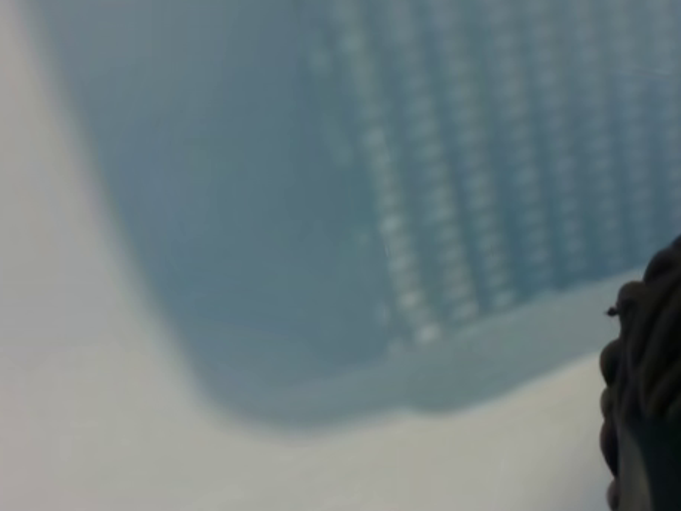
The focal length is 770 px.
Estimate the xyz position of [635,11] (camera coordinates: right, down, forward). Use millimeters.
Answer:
(86, -71, 217)

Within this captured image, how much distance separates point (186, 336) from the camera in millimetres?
218

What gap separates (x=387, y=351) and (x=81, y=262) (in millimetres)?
93

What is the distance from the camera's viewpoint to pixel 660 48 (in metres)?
0.225

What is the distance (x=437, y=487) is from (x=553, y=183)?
0.113 m

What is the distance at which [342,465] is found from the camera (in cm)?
25.2

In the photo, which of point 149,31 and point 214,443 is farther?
point 214,443

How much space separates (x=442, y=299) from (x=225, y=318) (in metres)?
0.066

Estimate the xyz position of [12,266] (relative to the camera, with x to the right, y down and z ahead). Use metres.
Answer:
(-0.080, 0.002, 0.195)

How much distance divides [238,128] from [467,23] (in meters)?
0.068

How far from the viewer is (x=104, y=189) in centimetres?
19.4

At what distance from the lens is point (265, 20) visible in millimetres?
188

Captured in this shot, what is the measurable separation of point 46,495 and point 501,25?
0.181 m

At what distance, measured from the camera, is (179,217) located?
0.203 meters

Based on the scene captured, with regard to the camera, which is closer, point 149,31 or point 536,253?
point 149,31

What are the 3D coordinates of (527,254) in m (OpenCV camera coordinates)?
(0.059, 0.000, 0.242)

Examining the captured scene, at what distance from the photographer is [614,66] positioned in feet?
0.730

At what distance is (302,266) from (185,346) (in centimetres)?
3.9

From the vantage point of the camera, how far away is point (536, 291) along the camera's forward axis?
249mm

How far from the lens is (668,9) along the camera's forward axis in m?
0.220
